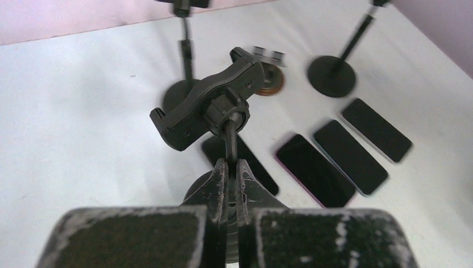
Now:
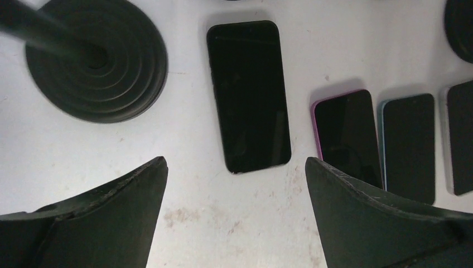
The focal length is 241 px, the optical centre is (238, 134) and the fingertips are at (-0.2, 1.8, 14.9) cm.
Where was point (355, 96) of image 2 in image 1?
[294, 139]
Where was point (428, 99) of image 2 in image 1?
[333, 122]
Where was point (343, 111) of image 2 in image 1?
[292, 150]
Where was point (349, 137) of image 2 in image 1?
[305, 161]
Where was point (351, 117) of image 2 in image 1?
[299, 150]
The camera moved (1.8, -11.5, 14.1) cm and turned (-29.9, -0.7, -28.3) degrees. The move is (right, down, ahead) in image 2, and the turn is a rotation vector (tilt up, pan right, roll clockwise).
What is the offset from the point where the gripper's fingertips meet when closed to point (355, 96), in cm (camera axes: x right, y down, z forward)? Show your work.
Match in image 1: (294, 139)
Lens distortion: small
With the camera's turn undone = (294, 139) rotated by (29.9, 0.7, 28.3) degrees = (326, 40)
Shift in y = 40 - 96 = -56 px
Pixels from centre = 40 - 134 = -94 px
Depth = (focal length * move down - pixels from centre * move ahead) / shift = (241 * (-11.5) - (-94) * 14.1) / (-56) = (-2771.5 - (-1325.4)) / (-56) = -1446.1 / (-56) = 25.8 cm
Right of the camera = (x - centre x) * depth / focal length = (355 - 238) * 25.8 / 241 = 12.5 cm
Down from the camera = (y - centre y) * depth / focal length = (96 - 134) * 25.8 / 241 = -4.1 cm
From the fingertips = (right, down, depth) - fingertips = (12.5, -4.1, 25.8) - (-0.2, 1.8, 14.9) = (12.7, -5.9, 10.9) cm
Is that point where the fingertips would close? no
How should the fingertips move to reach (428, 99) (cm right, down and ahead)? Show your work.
Match in image 1: (333, 122)
Lens distortion: small
With the camera's turn undone = (333, 122) rotated by (29.9, 0.7, 28.3) degrees = (375, 44)
Shift in y = 44 - 99 = -55 px
Pixels from centre = 44 - 134 = -90 px
Depth = (focal length * move down - pixels from centre * move ahead) / shift = (241 * (-11.5) - (-90) * 14.1) / (-55) = (-2771.5 - (-1269)) / (-55) = -1502.5 / (-55) = 27.3 cm
Right of the camera: about 21.8 cm
Down from the camera: about -4.1 cm
From the fingertips = (right, down, depth) - fingertips = (21.8, -4.1, 27.3) - (-0.2, 1.8, 14.9) = (22.0, -5.9, 12.4) cm
Is that point where the fingertips would close? no
